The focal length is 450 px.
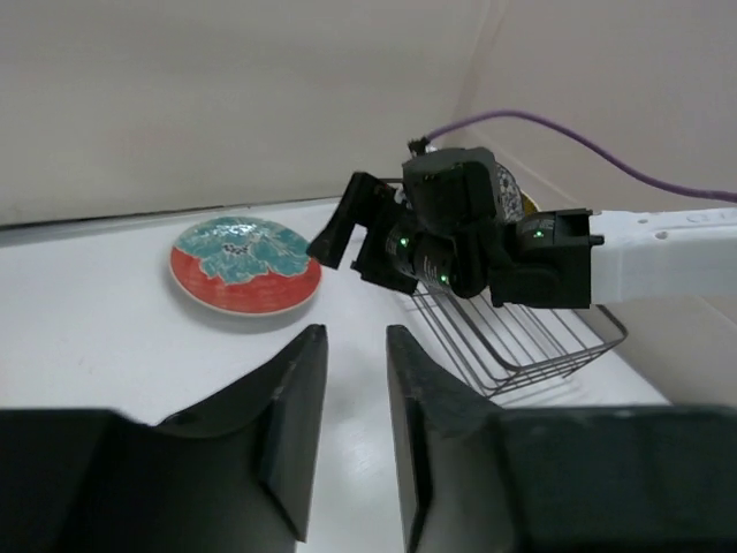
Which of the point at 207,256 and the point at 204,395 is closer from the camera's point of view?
the point at 204,395

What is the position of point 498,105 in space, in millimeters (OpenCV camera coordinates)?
(257, -362, 915)

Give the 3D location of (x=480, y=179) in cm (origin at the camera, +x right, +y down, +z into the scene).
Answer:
(8.1, -7.8, 33.6)

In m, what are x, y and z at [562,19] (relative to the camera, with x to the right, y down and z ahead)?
(0.327, -0.453, 0.766)

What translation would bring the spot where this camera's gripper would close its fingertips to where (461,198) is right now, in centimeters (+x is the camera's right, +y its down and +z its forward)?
(7.3, -8.0, 19.2)

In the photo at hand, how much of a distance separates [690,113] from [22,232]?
96.1cm

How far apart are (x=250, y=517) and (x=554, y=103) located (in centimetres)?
90.5

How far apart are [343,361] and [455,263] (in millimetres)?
276

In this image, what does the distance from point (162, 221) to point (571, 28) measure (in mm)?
748

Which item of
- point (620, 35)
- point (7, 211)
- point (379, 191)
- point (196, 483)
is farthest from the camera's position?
point (620, 35)

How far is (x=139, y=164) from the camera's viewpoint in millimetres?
659

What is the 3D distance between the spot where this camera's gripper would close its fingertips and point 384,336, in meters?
0.504

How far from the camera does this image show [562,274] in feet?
1.097

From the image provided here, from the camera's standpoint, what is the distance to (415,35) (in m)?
0.790

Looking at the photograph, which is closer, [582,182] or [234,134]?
[234,134]

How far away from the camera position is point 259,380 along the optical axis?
0.312 feet

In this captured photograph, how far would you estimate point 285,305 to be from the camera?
24.34 inches

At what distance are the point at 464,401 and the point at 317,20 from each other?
73.0 cm

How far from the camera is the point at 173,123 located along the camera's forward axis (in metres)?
0.649

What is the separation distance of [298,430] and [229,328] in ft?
1.684

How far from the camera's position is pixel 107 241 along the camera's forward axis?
635 millimetres

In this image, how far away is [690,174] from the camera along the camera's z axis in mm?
675

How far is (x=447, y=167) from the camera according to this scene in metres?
0.334

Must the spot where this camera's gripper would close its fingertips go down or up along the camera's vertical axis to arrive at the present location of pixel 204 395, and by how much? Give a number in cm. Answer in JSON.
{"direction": "down", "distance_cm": 11.0}

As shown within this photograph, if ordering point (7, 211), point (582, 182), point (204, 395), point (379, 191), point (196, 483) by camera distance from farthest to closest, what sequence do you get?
point (582, 182) > point (7, 211) > point (204, 395) > point (379, 191) > point (196, 483)

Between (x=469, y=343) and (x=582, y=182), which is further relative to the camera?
(x=582, y=182)

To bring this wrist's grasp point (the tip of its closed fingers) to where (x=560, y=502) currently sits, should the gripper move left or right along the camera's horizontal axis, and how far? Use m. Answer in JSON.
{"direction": "right", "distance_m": 0.018}
